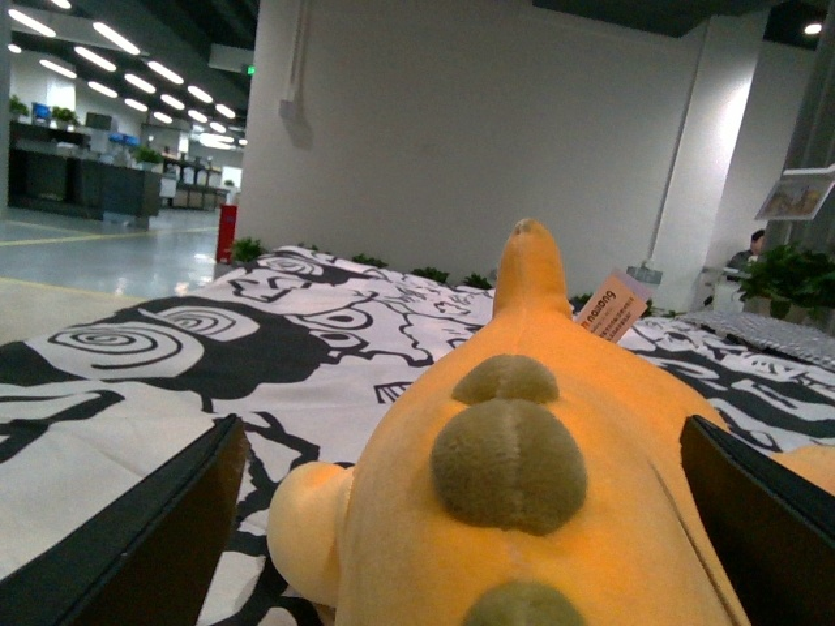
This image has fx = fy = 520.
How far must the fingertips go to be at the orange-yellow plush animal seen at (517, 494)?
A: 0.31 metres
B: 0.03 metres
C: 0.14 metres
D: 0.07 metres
B
